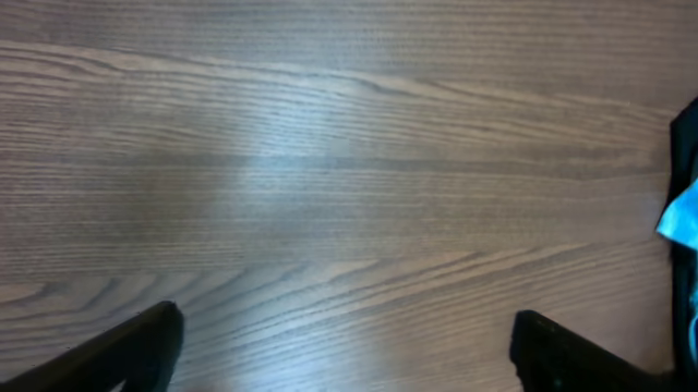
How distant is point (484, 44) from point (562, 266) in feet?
0.843

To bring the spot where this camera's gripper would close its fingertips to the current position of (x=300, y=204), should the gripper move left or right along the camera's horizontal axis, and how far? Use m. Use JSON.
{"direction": "left", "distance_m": 0.040}

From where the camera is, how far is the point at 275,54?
0.914 ft

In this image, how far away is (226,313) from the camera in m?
0.287

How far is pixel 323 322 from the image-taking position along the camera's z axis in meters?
0.314

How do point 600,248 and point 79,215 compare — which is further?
point 600,248

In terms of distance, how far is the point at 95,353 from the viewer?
6.5 centimetres

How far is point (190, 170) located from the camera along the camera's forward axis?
0.268 metres

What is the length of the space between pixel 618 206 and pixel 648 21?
213 millimetres

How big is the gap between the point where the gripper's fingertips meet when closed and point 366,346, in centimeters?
25.8

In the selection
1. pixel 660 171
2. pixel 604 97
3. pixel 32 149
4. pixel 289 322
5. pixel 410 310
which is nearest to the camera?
pixel 32 149

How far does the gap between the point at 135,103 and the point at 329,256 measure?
0.190m

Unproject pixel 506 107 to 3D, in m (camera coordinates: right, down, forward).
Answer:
(0.156, -0.089, 0.351)

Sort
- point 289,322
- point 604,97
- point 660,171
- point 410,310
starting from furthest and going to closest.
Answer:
point 660,171 > point 604,97 > point 410,310 > point 289,322

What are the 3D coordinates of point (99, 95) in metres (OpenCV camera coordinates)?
(-0.174, -0.071, 0.245)

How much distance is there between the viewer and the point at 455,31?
0.326 metres

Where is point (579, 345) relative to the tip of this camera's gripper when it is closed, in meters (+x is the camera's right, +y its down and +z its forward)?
(0.047, -0.004, -0.024)

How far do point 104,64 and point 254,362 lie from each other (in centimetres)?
25.5

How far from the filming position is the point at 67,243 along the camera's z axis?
24.7 centimetres

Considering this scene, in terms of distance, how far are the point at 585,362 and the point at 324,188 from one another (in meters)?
0.247

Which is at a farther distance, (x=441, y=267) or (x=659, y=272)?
(x=659, y=272)

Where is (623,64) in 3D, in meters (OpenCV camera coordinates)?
(0.308, -0.149, 0.395)

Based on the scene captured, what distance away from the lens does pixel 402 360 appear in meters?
0.343

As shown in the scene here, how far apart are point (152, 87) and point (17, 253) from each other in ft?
0.476

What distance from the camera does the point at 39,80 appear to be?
0.234 meters

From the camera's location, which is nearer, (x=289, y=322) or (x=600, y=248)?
(x=289, y=322)

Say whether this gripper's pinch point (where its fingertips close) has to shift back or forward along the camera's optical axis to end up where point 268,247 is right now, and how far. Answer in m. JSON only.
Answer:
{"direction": "forward", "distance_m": 0.197}
